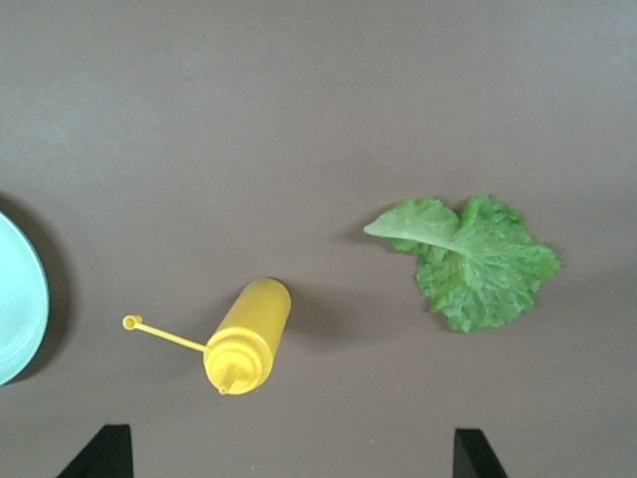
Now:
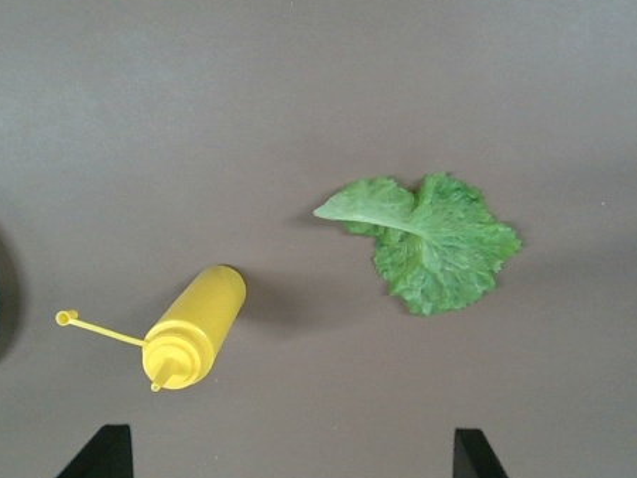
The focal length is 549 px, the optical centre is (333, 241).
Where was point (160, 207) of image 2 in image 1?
[212, 220]
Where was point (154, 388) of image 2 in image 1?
[222, 392]
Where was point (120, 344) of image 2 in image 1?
[166, 352]
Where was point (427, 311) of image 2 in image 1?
[466, 328]
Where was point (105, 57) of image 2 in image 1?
[167, 76]
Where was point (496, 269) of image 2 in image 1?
[534, 289]
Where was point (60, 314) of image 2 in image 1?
[126, 318]
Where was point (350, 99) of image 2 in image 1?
[400, 123]
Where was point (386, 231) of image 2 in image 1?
[430, 249]
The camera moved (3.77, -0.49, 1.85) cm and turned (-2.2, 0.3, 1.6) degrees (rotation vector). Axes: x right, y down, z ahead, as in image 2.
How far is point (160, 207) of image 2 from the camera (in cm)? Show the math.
In image 1: (212, 220)
Lens distortion: small
With the camera's turn undone = (212, 220) rotated by (2.2, -0.3, -1.6) degrees = (208, 202)
Shift in x = 208 - 160 = 48 px
Pixels from centre = 208 - 333 = -125 px
Depth = (focal length · move right - pixels from centre · move ahead) / shift = (549 · 3.77 - (-125) · 1.85) / 48 = (2069.73 - (-231.25)) / 48 = 2300.98 / 48 = 47.9 cm
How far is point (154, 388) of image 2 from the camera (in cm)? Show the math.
In image 1: (222, 392)
Lens distortion: small
With the camera's turn undone = (222, 392) rotated by (2.2, -0.3, -1.6) degrees = (224, 373)
Shift in x = 224 - 154 = 70 px
Pixels from centre = 224 - 333 = -109 px
Depth = (focal length · move right - pixels from centre · move ahead) / shift = (549 · 3.77 - (-109) · 1.85) / 70 = (2069.73 - (-201.65)) / 70 = 2271.38 / 70 = 32.4 cm
